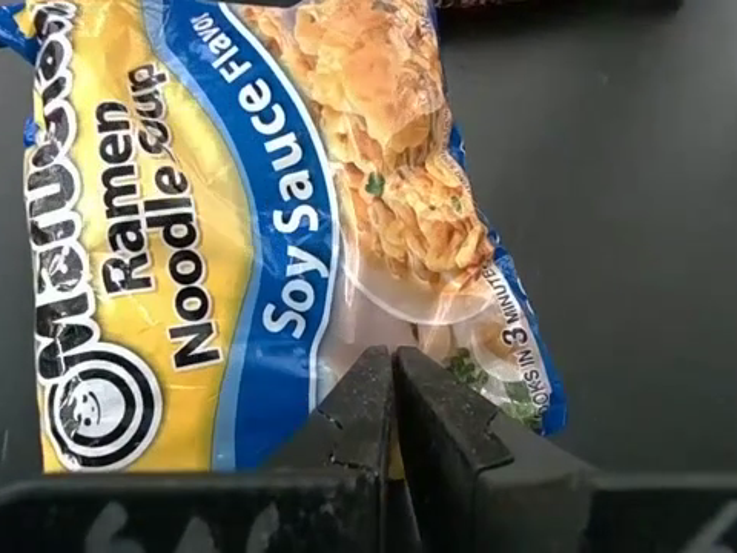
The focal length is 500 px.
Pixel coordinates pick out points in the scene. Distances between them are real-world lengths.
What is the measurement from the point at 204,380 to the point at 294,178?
0.04m

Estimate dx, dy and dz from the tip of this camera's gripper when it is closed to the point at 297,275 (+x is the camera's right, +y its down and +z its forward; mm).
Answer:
(-20, -20, -8)

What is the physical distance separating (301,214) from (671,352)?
0.10 meters

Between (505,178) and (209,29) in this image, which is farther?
(505,178)

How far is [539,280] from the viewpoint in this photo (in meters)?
0.14

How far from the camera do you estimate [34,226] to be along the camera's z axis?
9.4 centimetres

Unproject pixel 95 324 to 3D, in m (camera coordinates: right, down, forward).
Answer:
(-0.051, 0.009, 0.090)

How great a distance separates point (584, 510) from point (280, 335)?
0.234 feet

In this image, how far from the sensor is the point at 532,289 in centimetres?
13.4

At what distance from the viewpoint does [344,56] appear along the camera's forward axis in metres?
0.11

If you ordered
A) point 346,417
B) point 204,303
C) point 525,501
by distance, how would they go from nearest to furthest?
point 525,501 → point 346,417 → point 204,303

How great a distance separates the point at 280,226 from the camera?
0.10 metres

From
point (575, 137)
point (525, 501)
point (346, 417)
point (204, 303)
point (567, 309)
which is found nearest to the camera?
point (525, 501)

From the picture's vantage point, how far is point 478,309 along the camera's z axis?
0.366 feet

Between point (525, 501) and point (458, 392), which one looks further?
point (458, 392)

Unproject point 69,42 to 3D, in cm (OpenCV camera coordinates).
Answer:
(-6.4, -5.0, 10.3)

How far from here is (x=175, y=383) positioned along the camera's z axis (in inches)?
3.60

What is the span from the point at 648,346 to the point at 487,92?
0.09 m

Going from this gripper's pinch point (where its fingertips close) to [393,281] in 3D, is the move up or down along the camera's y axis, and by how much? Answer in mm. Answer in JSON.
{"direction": "up", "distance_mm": 19}

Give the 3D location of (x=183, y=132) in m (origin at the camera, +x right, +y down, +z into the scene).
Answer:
(-0.039, -0.030, 0.103)

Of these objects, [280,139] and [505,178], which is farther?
[505,178]

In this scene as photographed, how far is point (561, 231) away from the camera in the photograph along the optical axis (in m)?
0.14

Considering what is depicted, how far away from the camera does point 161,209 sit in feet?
0.32

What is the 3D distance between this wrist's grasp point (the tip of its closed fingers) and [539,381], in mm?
34

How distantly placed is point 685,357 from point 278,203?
11.1cm

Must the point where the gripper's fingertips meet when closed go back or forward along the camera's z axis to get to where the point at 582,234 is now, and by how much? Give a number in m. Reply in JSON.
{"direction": "forward", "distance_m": 0.034}

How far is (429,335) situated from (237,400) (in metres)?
0.04
